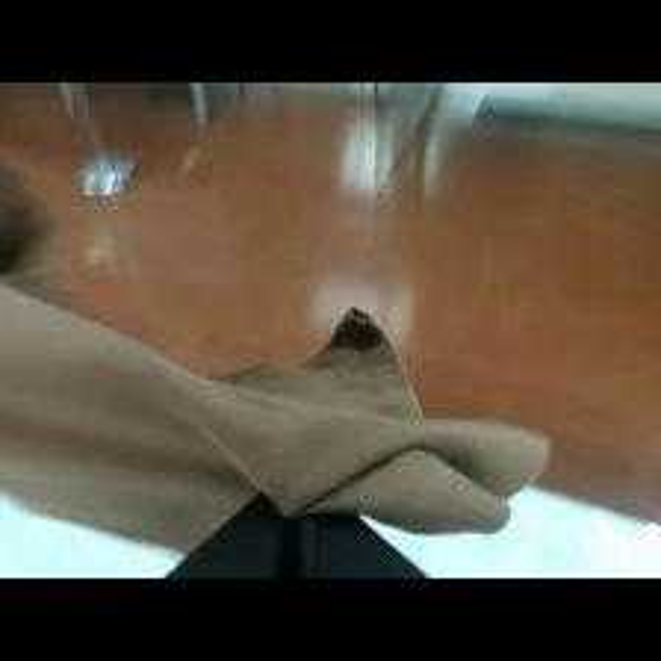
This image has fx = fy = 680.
Of the point at [107, 255] and the point at [562, 408], the one sitting further away is the point at [107, 255].
Of the point at [535, 258] and the point at [544, 140], the one sitting further away is the point at [544, 140].
Of the point at [57, 140] and the point at [547, 172], the one sitting further away is the point at [57, 140].
The camera sees the point at [210, 213] at a depth of 1221 mm.
